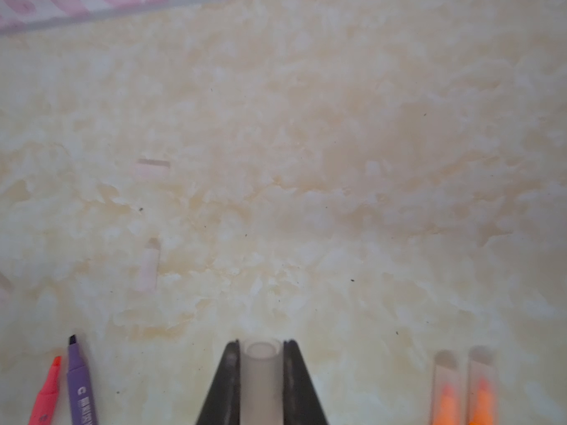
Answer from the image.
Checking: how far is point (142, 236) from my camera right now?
0.260 m
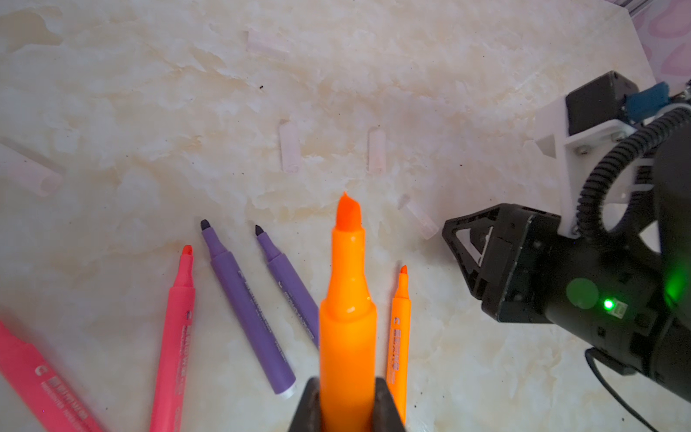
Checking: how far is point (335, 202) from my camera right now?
0.248 m
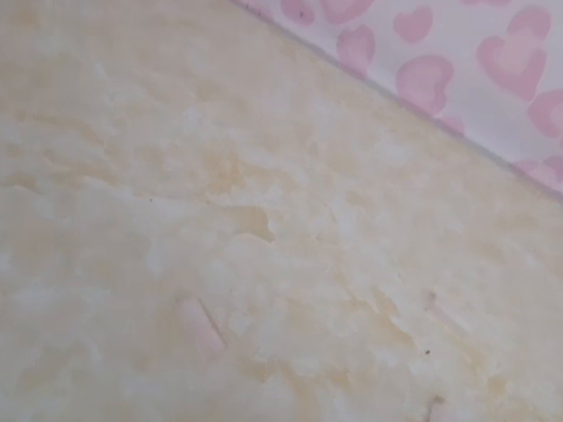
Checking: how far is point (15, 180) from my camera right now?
0.364 m
